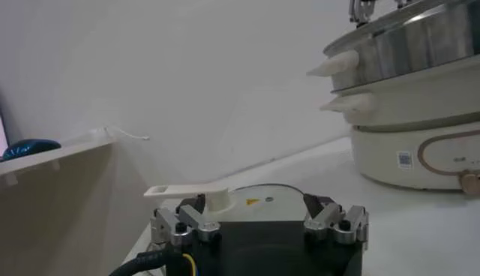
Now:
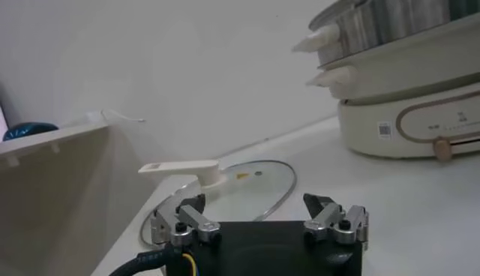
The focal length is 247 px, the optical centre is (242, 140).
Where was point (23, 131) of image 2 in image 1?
[25, 149]
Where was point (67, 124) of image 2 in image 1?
[70, 141]
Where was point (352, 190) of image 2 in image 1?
[373, 222]
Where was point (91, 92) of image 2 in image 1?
[95, 109]
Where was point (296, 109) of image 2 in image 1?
[303, 130]
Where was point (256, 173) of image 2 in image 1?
[266, 199]
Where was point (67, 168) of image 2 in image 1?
[66, 185]
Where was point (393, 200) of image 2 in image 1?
[421, 237]
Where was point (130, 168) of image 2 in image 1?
[132, 187]
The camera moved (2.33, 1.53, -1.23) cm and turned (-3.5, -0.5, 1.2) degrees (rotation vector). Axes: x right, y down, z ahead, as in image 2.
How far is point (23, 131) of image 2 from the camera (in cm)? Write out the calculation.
Match in image 1: (25, 149)
Lens distortion: small
Corrected for the turn = (25, 149) rotated by (3.5, 0.5, -1.2) degrees = (29, 138)
Parallax in y = 138 - 131 = 7 px, too small to triangulate
Depth: about 50.6 cm
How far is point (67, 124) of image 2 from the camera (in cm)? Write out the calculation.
Match in image 1: (70, 141)
Lens distortion: small
Corrected for the turn = (70, 141) rotated by (3.5, 0.5, -1.2) degrees = (73, 130)
Parallax in x = 73 - 67 = 6 px, too small to triangulate
Depth: about 70.5 cm
